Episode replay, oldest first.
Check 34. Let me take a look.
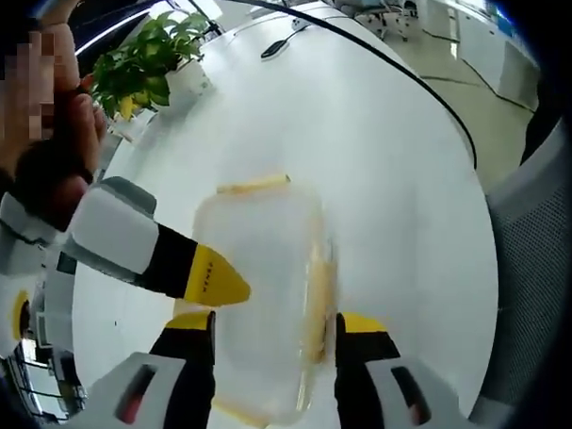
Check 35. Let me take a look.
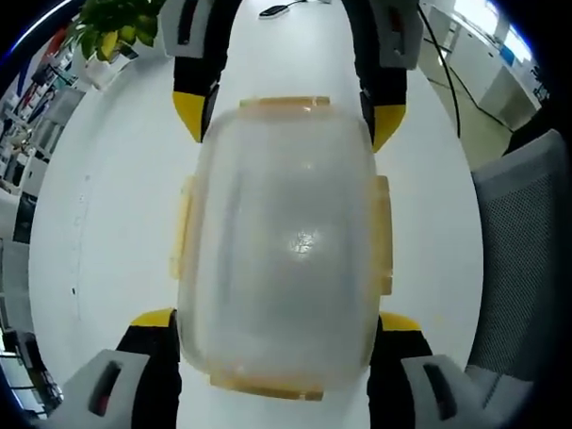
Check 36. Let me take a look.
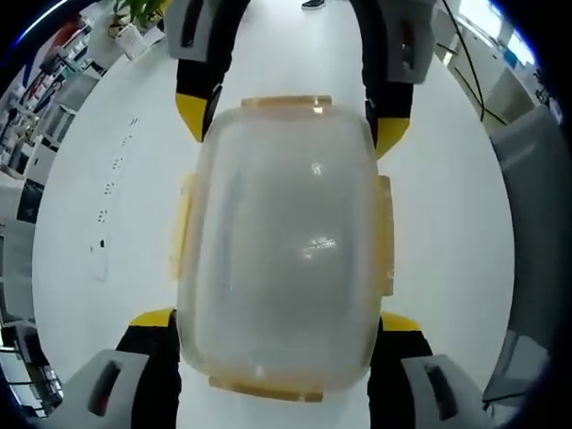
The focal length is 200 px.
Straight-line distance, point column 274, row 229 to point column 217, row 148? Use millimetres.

around 88mm

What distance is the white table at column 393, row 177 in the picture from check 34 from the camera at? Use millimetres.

around 188mm

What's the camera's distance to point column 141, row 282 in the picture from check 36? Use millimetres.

around 169mm

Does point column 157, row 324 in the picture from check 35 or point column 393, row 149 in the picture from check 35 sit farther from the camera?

point column 393, row 149 in the picture from check 35

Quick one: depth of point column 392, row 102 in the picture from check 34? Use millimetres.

around 224mm

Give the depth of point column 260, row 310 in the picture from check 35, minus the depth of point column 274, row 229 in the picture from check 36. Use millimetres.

-21mm

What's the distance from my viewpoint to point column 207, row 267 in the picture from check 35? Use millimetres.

around 135mm

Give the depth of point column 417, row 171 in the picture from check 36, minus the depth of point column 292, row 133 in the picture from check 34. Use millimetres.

-87mm

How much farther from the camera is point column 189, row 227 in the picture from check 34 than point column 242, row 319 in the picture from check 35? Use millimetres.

139mm

